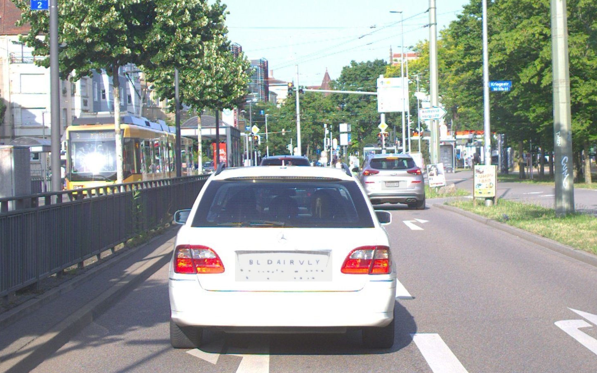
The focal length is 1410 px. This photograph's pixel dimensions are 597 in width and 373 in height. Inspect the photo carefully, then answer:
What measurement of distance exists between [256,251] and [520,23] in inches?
2109

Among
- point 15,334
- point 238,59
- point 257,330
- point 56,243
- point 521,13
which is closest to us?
point 257,330

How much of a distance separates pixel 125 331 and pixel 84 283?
8.73 ft

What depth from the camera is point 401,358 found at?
1089 cm

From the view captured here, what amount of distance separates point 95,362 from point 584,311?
5564 mm

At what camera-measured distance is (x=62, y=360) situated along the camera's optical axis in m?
10.9

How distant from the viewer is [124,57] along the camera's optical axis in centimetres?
2522

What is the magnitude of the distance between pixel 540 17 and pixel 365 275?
4895cm

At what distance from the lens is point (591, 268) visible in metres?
19.2

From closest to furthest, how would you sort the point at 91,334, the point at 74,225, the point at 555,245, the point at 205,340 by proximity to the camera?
the point at 205,340 → the point at 91,334 → the point at 74,225 → the point at 555,245

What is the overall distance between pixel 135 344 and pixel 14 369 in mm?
2085

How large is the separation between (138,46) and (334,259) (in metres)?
15.1

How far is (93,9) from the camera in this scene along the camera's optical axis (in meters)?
24.1

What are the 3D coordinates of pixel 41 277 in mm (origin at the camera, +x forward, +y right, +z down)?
(13760, -2501, 876)

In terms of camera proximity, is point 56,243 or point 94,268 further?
point 94,268

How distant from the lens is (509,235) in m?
26.4

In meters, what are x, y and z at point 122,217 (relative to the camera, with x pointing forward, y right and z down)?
(19.33, -2.41, 0.42)

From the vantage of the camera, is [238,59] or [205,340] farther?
[238,59]

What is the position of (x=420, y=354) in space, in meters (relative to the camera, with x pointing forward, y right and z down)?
(11.37, 0.98, 1.34)

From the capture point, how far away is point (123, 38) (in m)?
24.6

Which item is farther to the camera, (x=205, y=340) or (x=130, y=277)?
(x=130, y=277)

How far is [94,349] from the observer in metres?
11.5

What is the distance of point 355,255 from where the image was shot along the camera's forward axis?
10.1m
